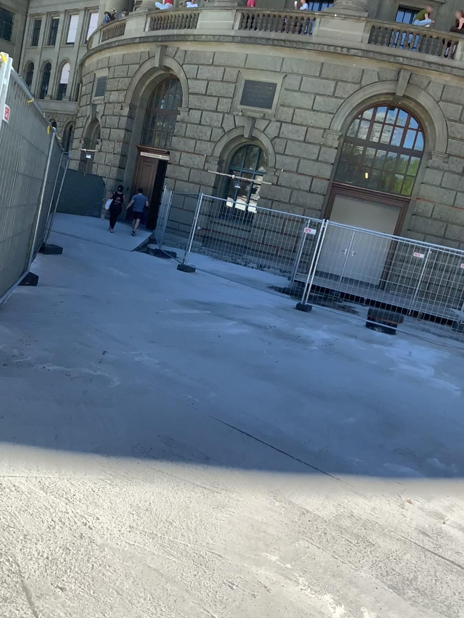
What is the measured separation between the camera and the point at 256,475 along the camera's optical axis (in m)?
2.97

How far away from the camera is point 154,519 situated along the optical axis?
232 centimetres

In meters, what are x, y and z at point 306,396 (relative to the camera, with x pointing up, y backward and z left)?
(-0.82, -4.78, -0.68)

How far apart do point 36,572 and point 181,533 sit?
0.64 m

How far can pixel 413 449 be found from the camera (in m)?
4.03

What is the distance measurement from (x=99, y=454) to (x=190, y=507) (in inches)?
23.7

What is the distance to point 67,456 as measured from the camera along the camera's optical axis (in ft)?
8.70

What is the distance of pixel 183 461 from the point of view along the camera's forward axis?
2.93 meters

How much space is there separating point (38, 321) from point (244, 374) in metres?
2.01

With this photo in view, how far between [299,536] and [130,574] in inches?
34.8

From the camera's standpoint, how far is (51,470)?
2482 mm

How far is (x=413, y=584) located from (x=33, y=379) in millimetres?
2610

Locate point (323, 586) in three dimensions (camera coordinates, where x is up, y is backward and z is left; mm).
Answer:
(-1165, -2158, -378)

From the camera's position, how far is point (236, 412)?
12.8 feet

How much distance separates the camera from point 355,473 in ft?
11.0

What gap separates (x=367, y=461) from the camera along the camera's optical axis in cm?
358

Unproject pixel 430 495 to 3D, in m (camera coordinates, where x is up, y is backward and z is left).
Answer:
(-1.18, -3.26, -1.24)
